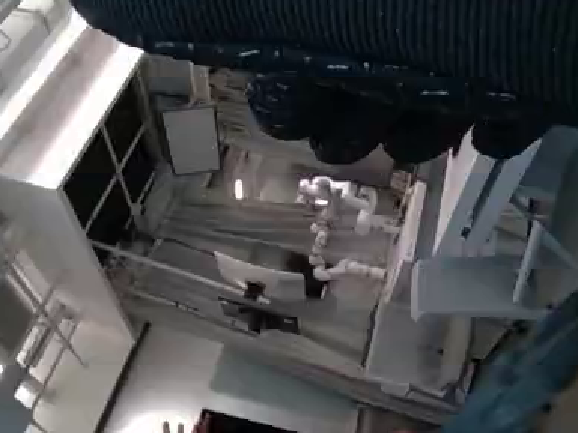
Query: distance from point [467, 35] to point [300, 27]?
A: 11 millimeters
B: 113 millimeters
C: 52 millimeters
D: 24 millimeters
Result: D
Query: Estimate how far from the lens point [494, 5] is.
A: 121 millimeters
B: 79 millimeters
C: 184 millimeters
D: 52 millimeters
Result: B
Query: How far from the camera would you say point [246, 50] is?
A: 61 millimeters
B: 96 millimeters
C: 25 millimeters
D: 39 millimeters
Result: B
